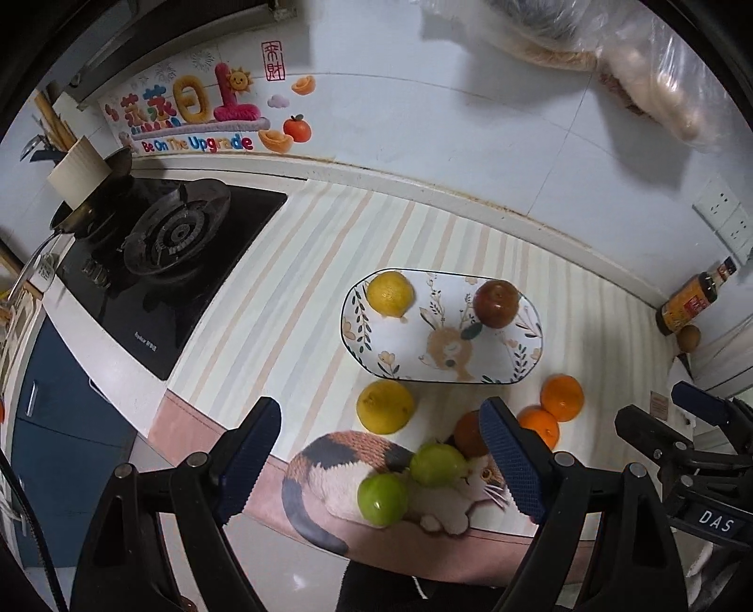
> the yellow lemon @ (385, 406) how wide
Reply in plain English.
Somewhere near 6.1cm.
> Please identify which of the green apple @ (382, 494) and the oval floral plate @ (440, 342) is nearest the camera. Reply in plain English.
It's the green apple.
